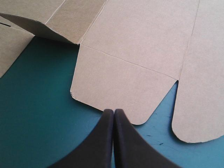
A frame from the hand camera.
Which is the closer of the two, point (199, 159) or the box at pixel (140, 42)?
Point (199, 159)
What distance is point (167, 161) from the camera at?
Around 64 mm
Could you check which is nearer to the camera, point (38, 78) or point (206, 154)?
Point (206, 154)
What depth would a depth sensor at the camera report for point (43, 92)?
Around 280 mm
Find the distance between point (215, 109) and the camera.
Around 259 mm
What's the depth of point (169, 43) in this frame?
Around 324 mm
